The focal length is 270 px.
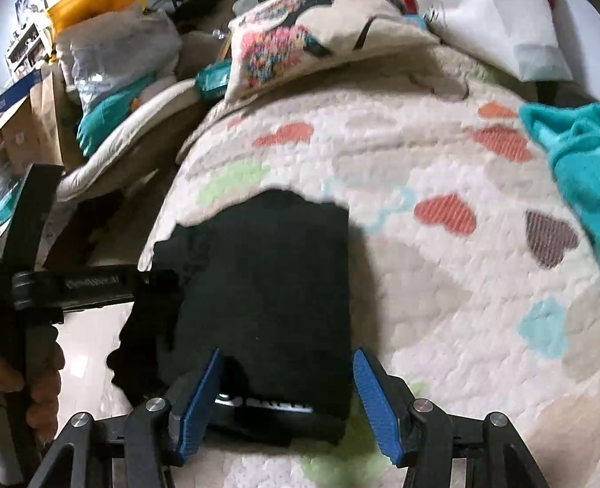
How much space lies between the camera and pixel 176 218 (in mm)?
333

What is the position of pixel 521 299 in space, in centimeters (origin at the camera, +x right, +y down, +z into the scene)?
(18.3, 3.8, 16.7)

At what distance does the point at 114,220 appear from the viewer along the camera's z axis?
3.559 ft

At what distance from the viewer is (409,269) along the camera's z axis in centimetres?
21.3

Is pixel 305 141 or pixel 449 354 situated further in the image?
pixel 305 141

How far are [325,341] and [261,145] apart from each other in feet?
1.068

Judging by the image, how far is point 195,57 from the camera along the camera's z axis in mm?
668

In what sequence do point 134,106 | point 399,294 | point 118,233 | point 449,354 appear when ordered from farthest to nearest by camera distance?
point 118,233 → point 134,106 → point 399,294 → point 449,354

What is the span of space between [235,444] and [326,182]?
0.269 metres

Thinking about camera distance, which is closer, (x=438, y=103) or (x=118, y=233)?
(x=438, y=103)

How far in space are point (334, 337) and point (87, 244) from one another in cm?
127.3

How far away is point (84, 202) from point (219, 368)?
129.2 centimetres

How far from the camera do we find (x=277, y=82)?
416 millimetres

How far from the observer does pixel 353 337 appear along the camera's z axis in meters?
0.185

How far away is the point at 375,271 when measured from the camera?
0.219 meters

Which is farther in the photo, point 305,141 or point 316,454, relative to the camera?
point 305,141

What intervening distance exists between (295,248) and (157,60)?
0.778 metres

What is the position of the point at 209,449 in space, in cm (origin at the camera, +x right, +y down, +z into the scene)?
(-6.2, 14.1, 14.3)

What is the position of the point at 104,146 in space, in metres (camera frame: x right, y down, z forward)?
(-0.457, -0.252, 0.501)

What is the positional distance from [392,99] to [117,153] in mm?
568

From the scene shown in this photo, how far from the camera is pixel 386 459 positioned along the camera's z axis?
0.396ft

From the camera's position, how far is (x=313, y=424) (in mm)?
118

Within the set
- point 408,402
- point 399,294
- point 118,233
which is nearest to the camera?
point 408,402
